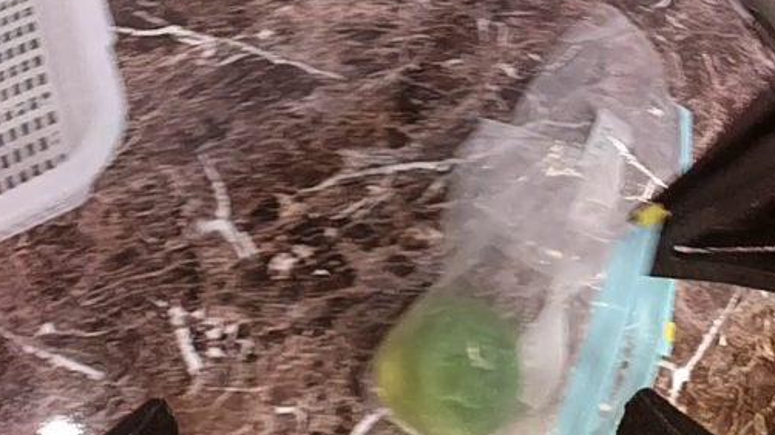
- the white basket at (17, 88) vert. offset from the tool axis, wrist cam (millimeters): 8 up
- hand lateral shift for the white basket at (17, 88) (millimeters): 249 left
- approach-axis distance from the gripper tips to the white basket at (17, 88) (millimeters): 216
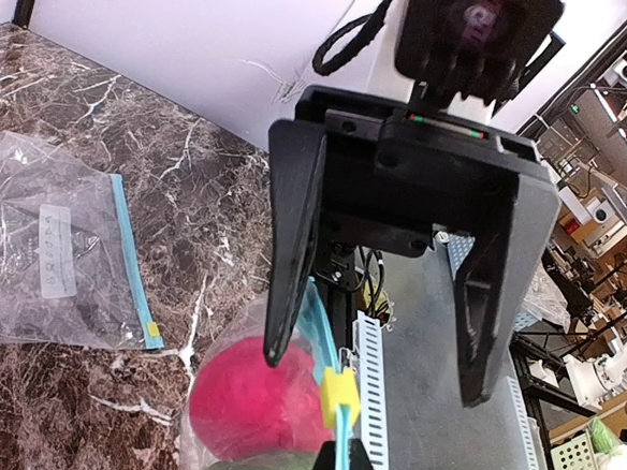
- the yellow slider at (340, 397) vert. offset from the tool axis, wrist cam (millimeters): 15 up
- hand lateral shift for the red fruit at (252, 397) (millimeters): 37 left
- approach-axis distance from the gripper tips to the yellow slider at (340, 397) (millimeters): 8
